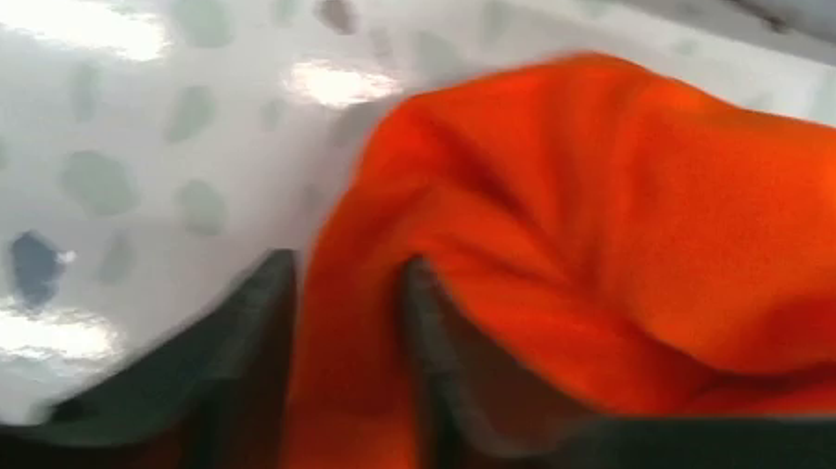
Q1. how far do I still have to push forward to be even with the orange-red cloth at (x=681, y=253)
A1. 1.0 cm

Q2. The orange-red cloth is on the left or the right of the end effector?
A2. right

